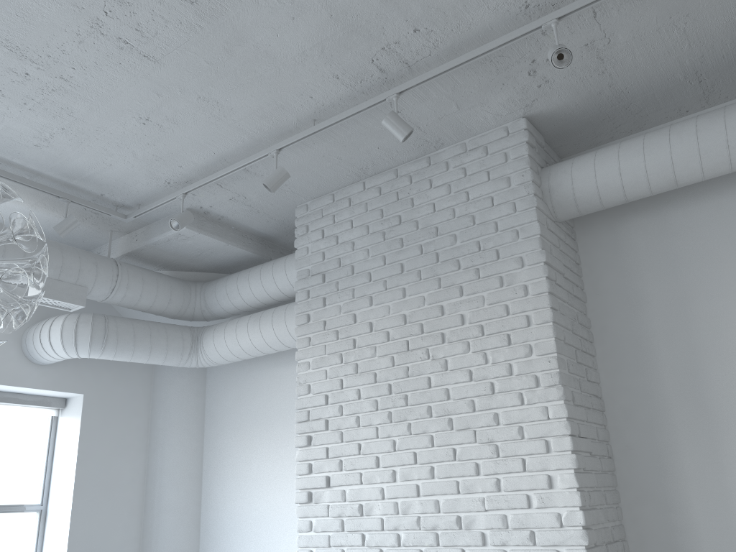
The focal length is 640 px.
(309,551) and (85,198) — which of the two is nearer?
(309,551)

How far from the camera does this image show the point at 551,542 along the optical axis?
2.79 meters

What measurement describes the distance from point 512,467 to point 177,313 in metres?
2.86

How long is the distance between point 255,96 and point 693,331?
2.49 meters

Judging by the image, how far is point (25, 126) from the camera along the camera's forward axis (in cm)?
333

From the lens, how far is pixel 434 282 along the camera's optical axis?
3.49m

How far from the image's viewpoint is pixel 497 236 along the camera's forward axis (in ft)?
10.9

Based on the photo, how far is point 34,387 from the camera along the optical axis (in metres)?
4.47

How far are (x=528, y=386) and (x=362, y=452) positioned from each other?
3.35 ft

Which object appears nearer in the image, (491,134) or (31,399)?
(491,134)

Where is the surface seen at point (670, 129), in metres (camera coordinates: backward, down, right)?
(-3.06, -0.70, 1.46)

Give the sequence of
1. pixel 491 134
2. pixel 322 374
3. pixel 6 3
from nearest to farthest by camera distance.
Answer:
pixel 6 3 → pixel 491 134 → pixel 322 374

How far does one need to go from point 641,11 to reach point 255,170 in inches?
87.6

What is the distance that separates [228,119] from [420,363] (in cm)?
164

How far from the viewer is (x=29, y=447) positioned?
24373 mm

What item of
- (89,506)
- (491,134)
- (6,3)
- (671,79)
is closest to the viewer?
(6,3)

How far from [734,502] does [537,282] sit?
1.33 metres

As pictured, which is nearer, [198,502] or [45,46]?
[45,46]

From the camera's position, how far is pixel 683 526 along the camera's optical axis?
3.02 metres

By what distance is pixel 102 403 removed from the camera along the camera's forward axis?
4854 mm

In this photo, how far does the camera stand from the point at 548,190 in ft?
11.0

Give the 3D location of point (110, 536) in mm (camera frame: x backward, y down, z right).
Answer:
(-4660, 1905, -1884)

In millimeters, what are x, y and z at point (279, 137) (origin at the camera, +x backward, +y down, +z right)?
(-3528, -766, -487)
